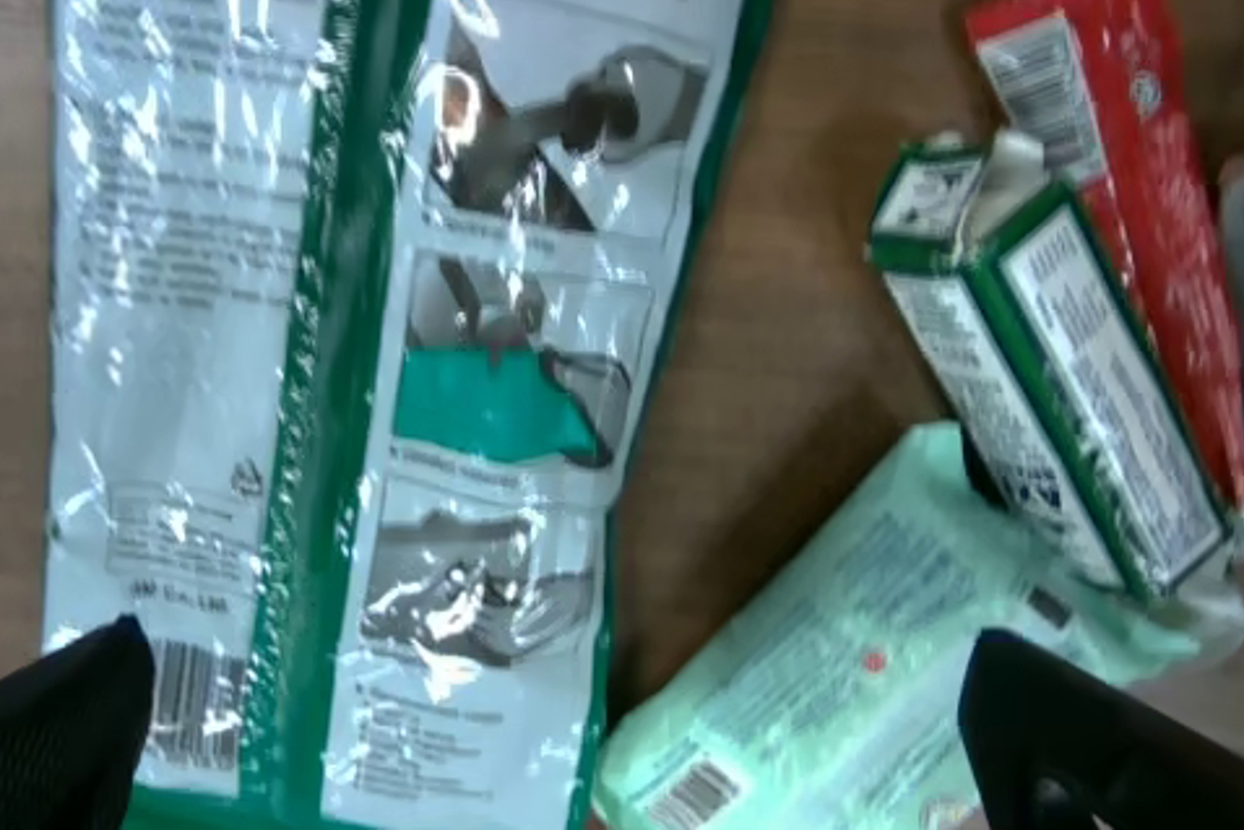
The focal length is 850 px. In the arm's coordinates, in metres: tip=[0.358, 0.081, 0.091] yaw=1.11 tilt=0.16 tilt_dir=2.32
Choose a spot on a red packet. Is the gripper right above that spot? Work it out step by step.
Red packet: pixel (1099, 131)
Spot straight below the gripper: (535, 422)
Gap right in the image ≈ 0.108 m
Gap up in the image ≈ 0.058 m
Image right, in the arm's axes = (cos(yaw), sin(yaw)) = (cos(1.11), sin(1.11)) = (0.445, 0.896)
Image up, in the arm's axes = (-sin(yaw), cos(yaw)) = (-0.896, 0.445)
Move = gap right · image right + gap up · image up = 0.108 · (0.445, 0.896) + 0.058 · (-0.896, 0.445) = (-0.004, 0.123) m
New position = tip + move = (0.358, 0.081) + (-0.004, 0.123) = (0.354, 0.204) m
Length of the move = √((-0.004)² + 0.123²) = 0.123 m
Lined up (within 0.02 m)? 0.123 ≥ 0.02, so no
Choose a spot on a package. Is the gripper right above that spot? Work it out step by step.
Package: pixel (386, 336)
Spot straight below the gripper: (535, 422)
Gap right in the image ≈ -0.030 m
Gap up in the image ≈ 0.018 m
Image right, in the arm's axes = (cos(yaw), sin(yaw)) = (cos(1.11), sin(1.11)) = (0.445, 0.896)
Image up, in the arm's axes = (-sin(yaw), cos(yaw)) = (-0.896, 0.445)
Move = gap right · image right + gap up · image up = -0.030 · (0.445, 0.896) + 0.018 · (-0.896, 0.445) = (-0.029, -0.019) m
New position = tip + move = (0.358, 0.081) + (-0.029, -0.019) = (0.329, 0.062) m
Length of the move = √((-0.029)² + (-0.019)²) = 0.035 m
Lined up (within 0.02 m)? 0.035 ≥ 0.02, so no
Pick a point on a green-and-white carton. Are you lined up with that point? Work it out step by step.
Green-and-white carton: pixel (1047, 362)
Spot straight below the gripper: (535, 422)
Gap right in the image ≈ 0.097 m
Gap up in the image ≈ 0.016 m
Image right, in the arm's axes = (cos(yaw), sin(yaw)) = (cos(1.11), sin(1.11)) = (0.445, 0.896)
Image up, in the arm's axes = (-sin(yaw), cos(yaw)) = (-0.896, 0.445)
Move = gap right · image right + gap up · image up = 0.097 · (0.445, 0.896) + 0.016 · (-0.896, 0.445) = (0.029, 0.094) m
New position = tip + move = (0.358, 0.081) + (0.029, 0.094) = (0.387, 0.175) m
Length of the move = √(0.029² + 0.094²) = 0.098 m
Lined up (within 0.02 m)? 0.098 ≥ 0.02, so no
